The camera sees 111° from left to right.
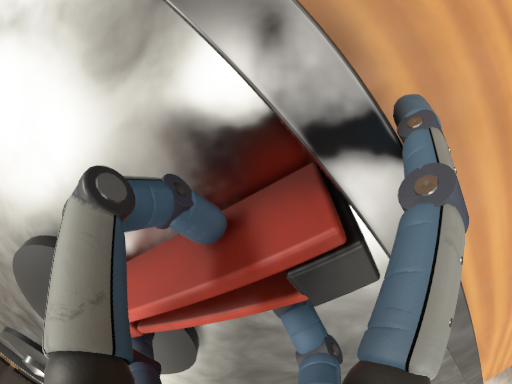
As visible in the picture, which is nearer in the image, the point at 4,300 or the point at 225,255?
the point at 225,255

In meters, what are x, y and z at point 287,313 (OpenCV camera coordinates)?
(0.015, 0.060, 0.120)

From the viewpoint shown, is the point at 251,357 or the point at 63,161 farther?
the point at 251,357

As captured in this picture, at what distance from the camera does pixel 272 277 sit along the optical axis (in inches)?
4.16

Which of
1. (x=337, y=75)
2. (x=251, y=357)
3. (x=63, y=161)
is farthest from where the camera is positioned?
(x=251, y=357)

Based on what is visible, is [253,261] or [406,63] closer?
[253,261]

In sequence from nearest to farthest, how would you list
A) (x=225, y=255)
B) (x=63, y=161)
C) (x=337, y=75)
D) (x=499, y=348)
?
(x=337, y=75), (x=225, y=255), (x=63, y=161), (x=499, y=348)

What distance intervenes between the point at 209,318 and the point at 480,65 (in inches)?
9.23

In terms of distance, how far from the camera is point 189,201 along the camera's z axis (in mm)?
99

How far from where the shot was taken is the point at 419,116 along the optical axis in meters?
0.080

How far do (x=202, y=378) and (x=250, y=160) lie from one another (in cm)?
27.9

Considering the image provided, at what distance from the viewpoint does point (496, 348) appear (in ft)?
1.199

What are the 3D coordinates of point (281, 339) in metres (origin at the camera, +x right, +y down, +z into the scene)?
(0.021, 0.123, 0.198)

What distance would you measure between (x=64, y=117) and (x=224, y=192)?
0.322 feet

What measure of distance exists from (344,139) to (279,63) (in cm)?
3.3

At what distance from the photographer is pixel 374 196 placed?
0.310 feet

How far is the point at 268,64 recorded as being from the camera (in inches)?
2.92

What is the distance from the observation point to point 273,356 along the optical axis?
0.215 metres

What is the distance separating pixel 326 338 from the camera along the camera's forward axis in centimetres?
11.2

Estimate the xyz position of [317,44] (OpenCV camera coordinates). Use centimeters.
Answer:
(1.9, -4.4, 7.0)

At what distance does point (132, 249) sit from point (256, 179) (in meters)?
0.095

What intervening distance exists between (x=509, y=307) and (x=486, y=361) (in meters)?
0.325

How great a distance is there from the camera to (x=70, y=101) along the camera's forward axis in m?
0.109
